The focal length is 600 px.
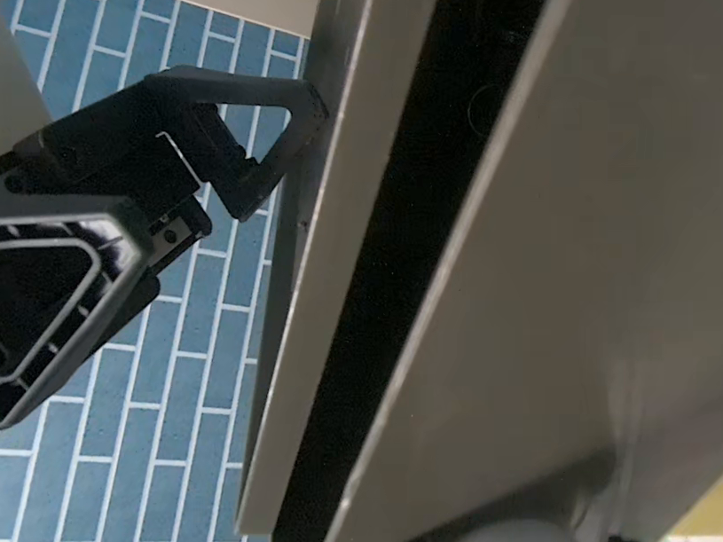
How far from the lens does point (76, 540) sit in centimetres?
81.2

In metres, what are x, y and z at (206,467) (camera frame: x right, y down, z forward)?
(-0.183, 0.229, 0.844)

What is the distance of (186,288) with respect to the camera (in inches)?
33.52

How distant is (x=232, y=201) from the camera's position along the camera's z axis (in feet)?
0.889

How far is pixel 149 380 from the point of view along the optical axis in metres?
0.837

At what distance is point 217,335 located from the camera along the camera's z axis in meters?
0.854

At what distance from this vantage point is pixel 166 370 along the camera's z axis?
841 millimetres

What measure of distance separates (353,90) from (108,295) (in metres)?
0.113

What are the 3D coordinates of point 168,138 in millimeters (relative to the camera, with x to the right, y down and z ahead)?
(-74, -51, 264)

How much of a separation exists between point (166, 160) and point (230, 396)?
0.630 meters

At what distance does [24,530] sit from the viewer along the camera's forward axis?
2.628 feet

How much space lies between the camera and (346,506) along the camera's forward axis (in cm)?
9.8

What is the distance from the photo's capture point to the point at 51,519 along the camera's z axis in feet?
2.648

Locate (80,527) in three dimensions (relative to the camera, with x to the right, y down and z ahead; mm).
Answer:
(-310, 274, 813)

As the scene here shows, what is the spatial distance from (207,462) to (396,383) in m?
0.811
